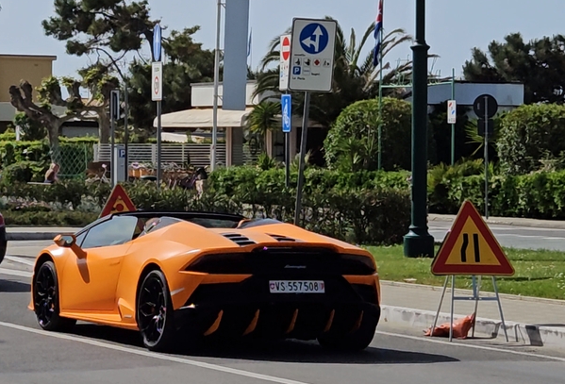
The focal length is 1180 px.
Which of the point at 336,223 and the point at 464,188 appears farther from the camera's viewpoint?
the point at 464,188

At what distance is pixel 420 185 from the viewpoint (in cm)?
1821

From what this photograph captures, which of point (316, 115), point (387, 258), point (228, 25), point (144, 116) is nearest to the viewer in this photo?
point (387, 258)

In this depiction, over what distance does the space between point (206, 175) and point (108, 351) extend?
3000 cm

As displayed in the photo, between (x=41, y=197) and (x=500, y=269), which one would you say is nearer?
(x=500, y=269)

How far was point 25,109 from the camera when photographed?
5902 cm

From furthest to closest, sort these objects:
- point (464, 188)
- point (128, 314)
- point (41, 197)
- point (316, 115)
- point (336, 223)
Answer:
1. point (316, 115)
2. point (464, 188)
3. point (41, 197)
4. point (336, 223)
5. point (128, 314)

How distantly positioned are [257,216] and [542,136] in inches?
732

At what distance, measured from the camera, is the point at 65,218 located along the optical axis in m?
27.8

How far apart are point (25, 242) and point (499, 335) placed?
14739 millimetres

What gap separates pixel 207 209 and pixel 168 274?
1437 cm

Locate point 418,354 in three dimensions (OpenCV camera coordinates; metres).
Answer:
(1.21, 1.44, 10.50)

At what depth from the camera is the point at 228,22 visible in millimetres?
42857

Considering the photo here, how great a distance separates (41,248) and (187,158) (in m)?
32.3

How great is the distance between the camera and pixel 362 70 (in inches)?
2094

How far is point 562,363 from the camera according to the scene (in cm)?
1003

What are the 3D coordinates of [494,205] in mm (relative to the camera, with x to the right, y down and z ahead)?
(6222, 387, 34605)

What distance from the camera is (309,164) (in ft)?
146

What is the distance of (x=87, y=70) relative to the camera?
258ft

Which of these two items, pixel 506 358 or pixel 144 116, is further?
pixel 144 116

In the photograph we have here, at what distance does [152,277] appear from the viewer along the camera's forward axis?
989 centimetres

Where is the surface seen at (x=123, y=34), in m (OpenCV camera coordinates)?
(-10.53, -10.40, 77.95)

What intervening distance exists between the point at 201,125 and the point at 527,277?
37295mm
